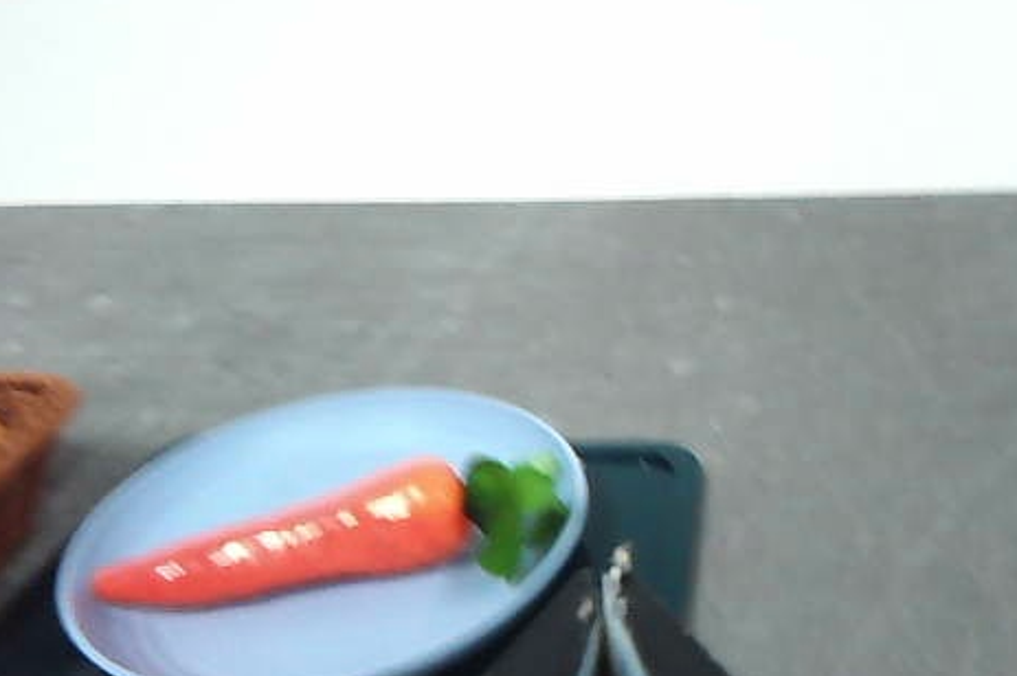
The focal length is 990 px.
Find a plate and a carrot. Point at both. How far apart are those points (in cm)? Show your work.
Plate: pixel (302, 641), depth ≈ 35.9 cm
Carrot: pixel (302, 534), depth ≈ 36.9 cm
Offset in the image plane ≈ 3.8 cm
Depth offset = 36.9 - 35.9 = 1.0 cm
Total distance = √(offset in the image plane² + depth offset²) = √(3.8² + 1.0²) = 3.9 cm
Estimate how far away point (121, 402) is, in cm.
54.5
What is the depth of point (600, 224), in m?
0.72
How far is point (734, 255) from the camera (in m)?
0.66
